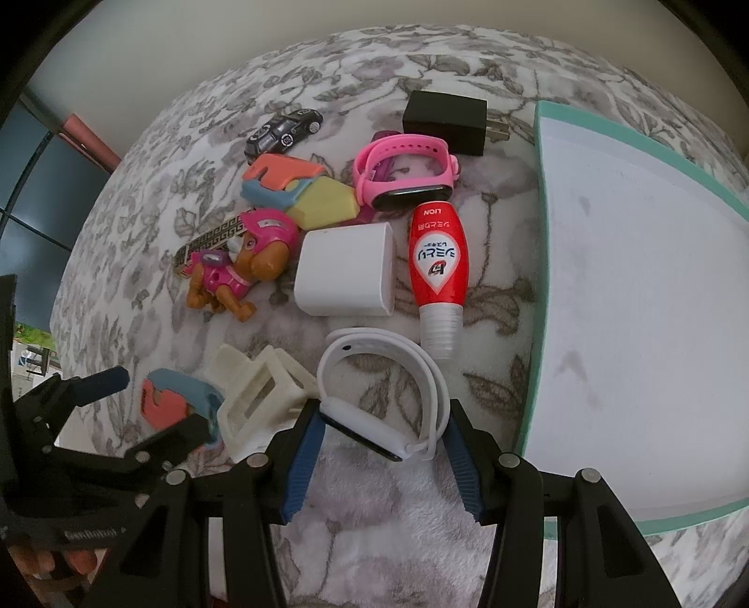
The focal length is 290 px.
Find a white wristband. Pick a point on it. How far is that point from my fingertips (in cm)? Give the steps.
Where the fingertips would meet: at (381, 409), depth ≈ 12.9 cm
White wristband: at (357, 340), depth ≈ 12.5 cm
Ahead = object depth - fingertip depth = 12.5 - 12.9 = -0.4 cm
Right of the fingertips ≈ -1.1 cm
Down from the fingertips ≈ -3.2 cm
Total distance = √(ahead² + right² + down²) = √((-0.4)² + (-1.1)² + (-3.2)²) = 3.4 cm
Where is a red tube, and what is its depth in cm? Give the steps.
Position in the image: (438, 249)
Opposite edges: (411, 280), (467, 280)
Size in pixels = 467 - 411 = 56 px
Real size ≈ 2.5 cm
Distance = focal length × real size / size in pixels = 290 × 2.5 / 56 = 12.9 cm
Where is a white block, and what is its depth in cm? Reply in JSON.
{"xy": [344, 273], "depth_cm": 12.3}
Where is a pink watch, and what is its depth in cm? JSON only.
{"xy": [401, 193], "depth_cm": 13.4}
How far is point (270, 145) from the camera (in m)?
0.180
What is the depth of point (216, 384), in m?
0.144
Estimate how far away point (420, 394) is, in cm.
11.9
